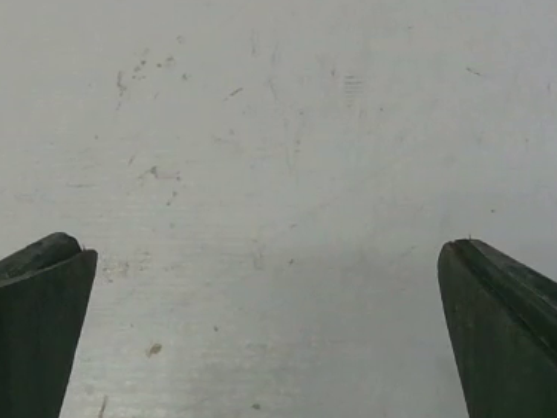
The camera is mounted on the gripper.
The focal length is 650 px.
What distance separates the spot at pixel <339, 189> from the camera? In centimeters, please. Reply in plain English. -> About 26.0 cm from the camera.
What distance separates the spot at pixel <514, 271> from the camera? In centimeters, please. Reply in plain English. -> About 11.7 cm from the camera.
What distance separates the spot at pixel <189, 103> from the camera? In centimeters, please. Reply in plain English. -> About 28.2 cm from the camera.
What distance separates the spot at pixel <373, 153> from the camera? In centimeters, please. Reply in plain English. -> About 26.6 cm from the camera.
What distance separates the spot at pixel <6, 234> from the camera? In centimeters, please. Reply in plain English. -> About 26.1 cm from the camera.
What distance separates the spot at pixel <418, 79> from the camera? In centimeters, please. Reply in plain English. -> About 28.0 cm from the camera.
